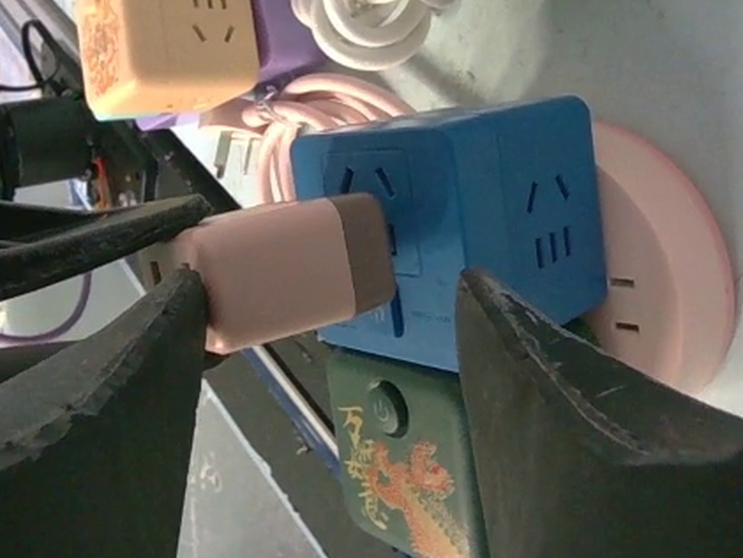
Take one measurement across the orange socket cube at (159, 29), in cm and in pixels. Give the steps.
True size ≈ 7.2 cm
Edge pixels: (80, 37), (252, 21)
Size in pixels = √((252 - 80)² + (37 - 21)²) = 173 px
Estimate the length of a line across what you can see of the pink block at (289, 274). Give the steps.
True size ≈ 2.7 cm
Edge pixels: (270, 203), (305, 331)
Size in pixels = √((305 - 270)² + (331 - 203)²) = 133 px
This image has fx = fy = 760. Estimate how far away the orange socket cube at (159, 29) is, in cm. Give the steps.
Depth = focal length · true size / size in pixels = 760 · 7.2 / 173 = 31.6 cm
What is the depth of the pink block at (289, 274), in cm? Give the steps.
Depth = focal length · true size / size in pixels = 760 · 2.7 / 133 = 15.4 cm
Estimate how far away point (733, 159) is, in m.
0.21
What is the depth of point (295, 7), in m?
0.30
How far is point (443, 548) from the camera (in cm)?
19.1
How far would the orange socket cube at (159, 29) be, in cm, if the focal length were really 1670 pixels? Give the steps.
Depth = focal length · true size / size in pixels = 1670 · 7.2 / 173 = 69.5 cm
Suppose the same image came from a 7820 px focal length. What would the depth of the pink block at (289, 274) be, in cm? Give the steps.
Depth = focal length · true size / size in pixels = 7820 · 2.7 / 133 = 158.8 cm
